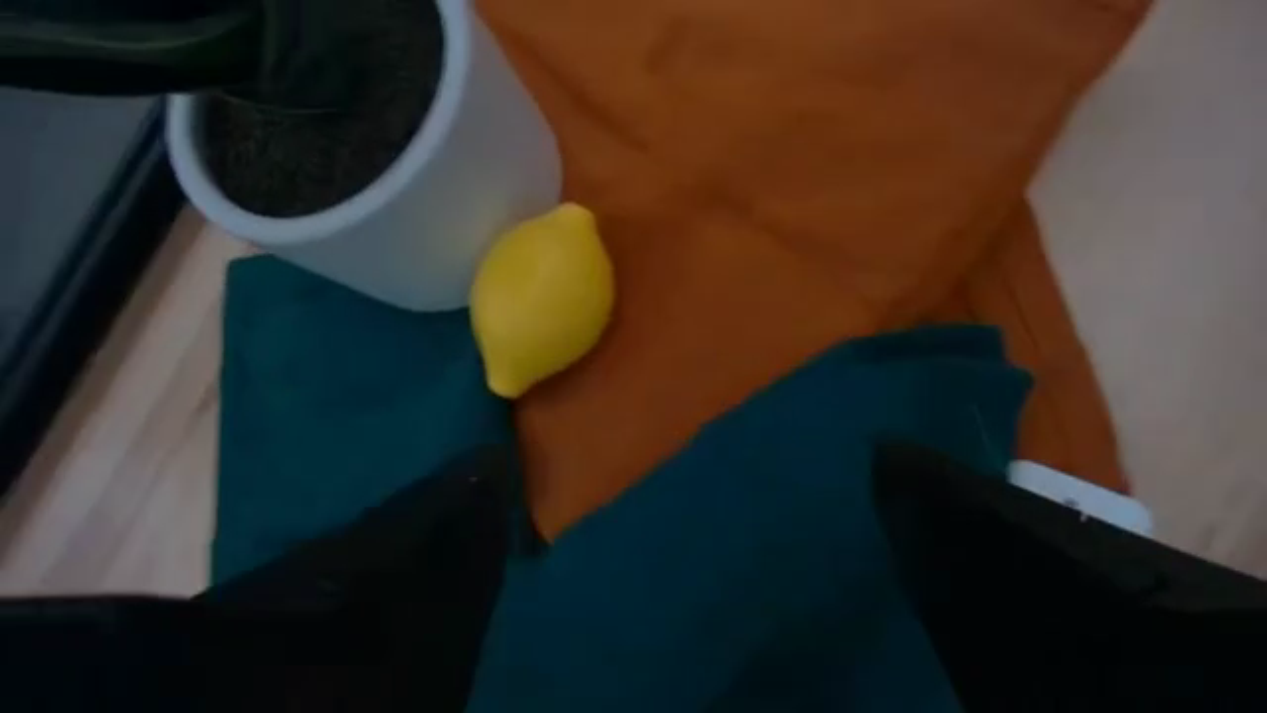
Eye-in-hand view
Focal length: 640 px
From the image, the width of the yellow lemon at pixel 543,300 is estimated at 47 mm.
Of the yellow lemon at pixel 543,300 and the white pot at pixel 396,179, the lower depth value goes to the white pot.
